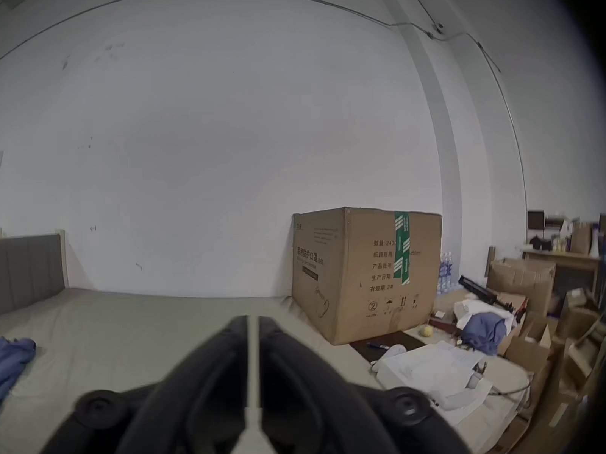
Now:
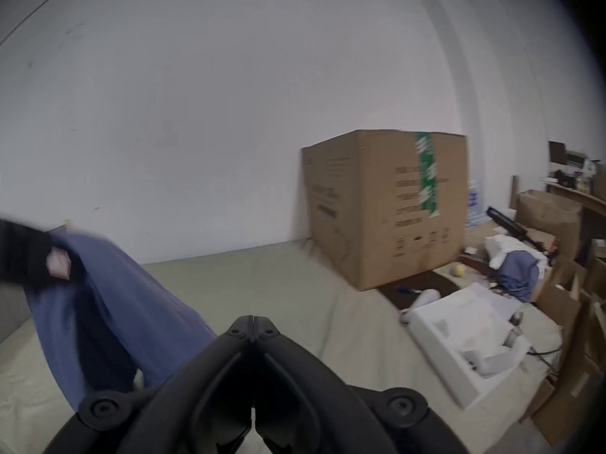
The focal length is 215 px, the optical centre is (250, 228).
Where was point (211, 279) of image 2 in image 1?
[195, 320]
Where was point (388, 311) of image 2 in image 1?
[359, 362]
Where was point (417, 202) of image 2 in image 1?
[391, 271]
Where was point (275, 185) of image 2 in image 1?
[265, 244]
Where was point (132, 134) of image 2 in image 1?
[143, 170]
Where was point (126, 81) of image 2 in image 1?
[149, 118]
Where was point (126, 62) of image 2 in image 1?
[153, 100]
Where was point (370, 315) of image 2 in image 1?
[342, 364]
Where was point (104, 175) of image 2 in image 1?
[108, 201]
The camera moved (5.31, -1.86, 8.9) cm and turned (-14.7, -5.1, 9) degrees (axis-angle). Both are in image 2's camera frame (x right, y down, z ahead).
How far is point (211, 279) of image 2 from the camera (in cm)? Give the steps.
In image 1: (195, 320)
Lens distortion: too large to triangulate
Depth ≈ 88.9 cm
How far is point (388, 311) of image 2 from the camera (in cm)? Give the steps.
In image 1: (359, 362)
Lens distortion: too large to triangulate
Depth ≈ 50.3 cm
